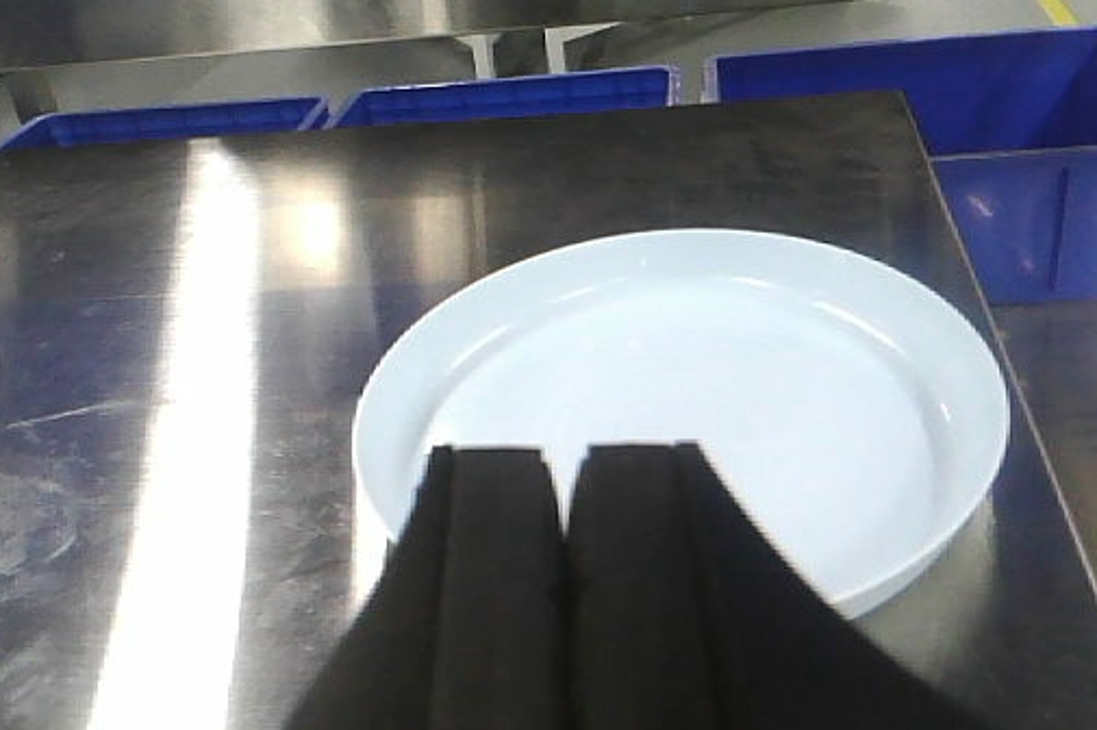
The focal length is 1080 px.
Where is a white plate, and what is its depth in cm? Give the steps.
Position in the image: (841, 396)
Edges: (389, 351), (999, 457)
Size in the image = √((999 - 389)² + (457 - 351)²) = 619 px
Actual size ≈ 18.1 cm
Distance from the camera = focal length · actual size / size in the image = 1080 · 18.1 / 619 = 31.6 cm
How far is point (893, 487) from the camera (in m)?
0.292
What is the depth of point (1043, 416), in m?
0.944
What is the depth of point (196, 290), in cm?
44.3
